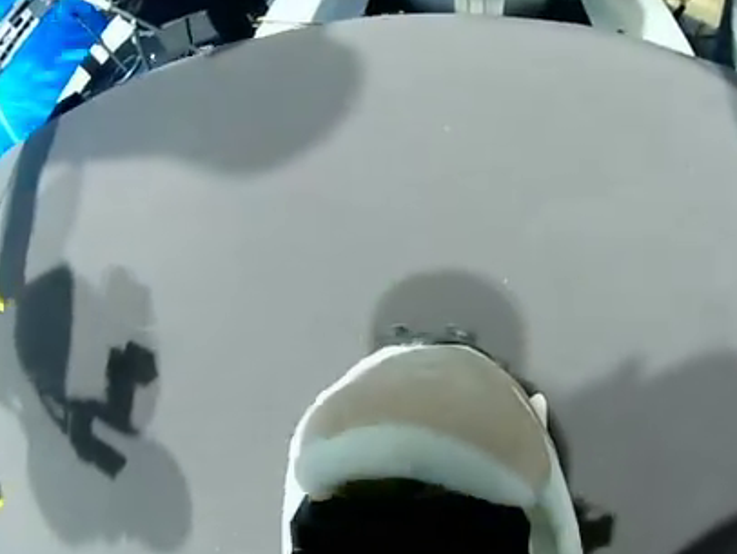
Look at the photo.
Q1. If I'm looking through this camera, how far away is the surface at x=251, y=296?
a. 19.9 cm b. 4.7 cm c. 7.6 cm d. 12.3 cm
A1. a.

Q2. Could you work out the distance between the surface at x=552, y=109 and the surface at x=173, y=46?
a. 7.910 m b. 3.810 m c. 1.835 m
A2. c.

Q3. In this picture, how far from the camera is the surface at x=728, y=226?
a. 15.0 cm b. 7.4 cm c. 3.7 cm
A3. a.

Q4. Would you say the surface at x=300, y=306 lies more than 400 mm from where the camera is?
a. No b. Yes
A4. a.

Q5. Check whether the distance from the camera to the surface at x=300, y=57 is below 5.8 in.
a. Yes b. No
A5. b.

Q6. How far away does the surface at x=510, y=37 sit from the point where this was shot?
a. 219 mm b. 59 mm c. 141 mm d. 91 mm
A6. a.

